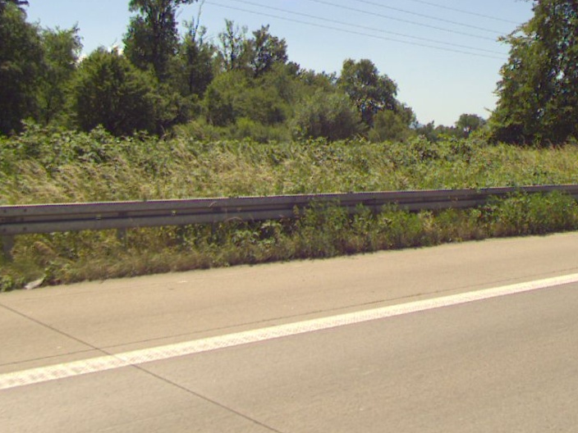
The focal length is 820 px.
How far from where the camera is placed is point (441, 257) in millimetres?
10285

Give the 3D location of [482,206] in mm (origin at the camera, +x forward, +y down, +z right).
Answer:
(13346, -175, 3186)

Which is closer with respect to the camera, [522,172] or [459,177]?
[459,177]

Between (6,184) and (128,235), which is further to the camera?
(6,184)

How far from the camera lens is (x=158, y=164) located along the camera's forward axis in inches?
523

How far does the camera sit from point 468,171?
51.9ft

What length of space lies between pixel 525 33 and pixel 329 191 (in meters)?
47.5

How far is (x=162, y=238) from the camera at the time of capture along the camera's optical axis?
10187 mm

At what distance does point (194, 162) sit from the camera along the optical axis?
540 inches

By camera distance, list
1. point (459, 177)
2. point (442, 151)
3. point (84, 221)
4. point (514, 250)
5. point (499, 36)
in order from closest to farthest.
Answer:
point (84, 221)
point (514, 250)
point (459, 177)
point (442, 151)
point (499, 36)

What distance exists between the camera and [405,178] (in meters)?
14.1

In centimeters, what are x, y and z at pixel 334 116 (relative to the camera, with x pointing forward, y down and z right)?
(7812, -931, 442)

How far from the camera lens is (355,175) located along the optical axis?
13.2 metres

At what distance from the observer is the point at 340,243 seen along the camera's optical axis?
11.1 m

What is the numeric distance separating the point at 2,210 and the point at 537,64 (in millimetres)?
44838

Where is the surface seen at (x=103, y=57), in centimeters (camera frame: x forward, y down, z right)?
(7887, -1495, -1803)

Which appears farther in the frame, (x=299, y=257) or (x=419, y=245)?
(x=419, y=245)

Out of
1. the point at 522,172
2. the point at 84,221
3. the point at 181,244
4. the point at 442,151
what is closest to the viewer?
the point at 84,221

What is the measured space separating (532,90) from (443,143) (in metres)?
31.9

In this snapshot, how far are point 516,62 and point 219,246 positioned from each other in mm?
44501

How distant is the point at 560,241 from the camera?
39.5 feet

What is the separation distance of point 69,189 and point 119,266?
150cm

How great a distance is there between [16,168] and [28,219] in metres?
2.97
